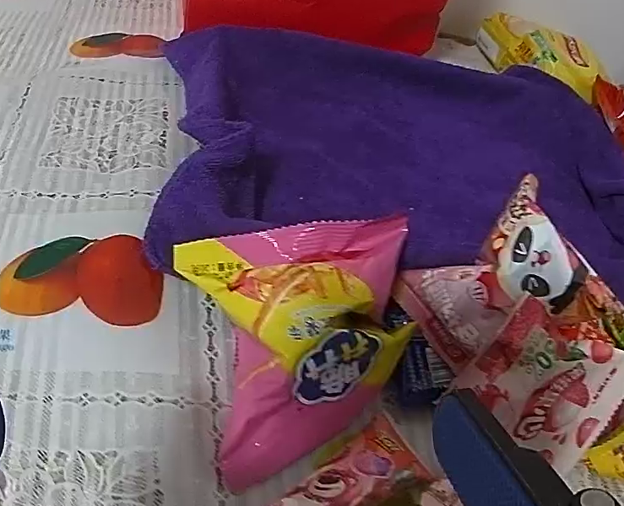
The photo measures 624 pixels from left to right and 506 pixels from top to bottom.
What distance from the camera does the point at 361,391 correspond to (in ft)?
0.674

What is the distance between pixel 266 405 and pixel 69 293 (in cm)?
10.9

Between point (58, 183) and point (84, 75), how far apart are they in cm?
11.9

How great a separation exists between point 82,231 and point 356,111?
21.8 centimetres

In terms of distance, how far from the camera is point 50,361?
19.7 cm

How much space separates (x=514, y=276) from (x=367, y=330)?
0.217 feet

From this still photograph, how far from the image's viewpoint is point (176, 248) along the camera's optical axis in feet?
0.729

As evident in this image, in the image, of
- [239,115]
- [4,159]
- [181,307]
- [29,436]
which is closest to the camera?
[29,436]

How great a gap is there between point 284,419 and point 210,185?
11.1 centimetres

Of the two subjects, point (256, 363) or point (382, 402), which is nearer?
point (256, 363)

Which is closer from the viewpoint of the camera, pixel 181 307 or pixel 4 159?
pixel 181 307

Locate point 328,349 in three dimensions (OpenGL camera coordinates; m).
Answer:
(0.006, -0.033, -0.177)

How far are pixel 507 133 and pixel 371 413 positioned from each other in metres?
0.292

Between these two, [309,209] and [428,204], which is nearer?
[309,209]

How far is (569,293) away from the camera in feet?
0.659

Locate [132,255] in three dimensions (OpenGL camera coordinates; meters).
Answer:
(-0.087, -0.002, -0.242)

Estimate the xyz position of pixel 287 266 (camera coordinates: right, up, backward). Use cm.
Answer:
(-0.9, -0.5, -19.9)

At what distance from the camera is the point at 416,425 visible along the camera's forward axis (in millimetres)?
226

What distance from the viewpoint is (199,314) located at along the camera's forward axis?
0.233 metres

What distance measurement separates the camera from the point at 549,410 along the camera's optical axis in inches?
8.02

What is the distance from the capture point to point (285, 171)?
30.7 cm

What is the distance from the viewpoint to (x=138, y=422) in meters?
0.192

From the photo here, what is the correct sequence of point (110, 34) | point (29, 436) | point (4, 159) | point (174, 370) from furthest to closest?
point (110, 34)
point (4, 159)
point (174, 370)
point (29, 436)
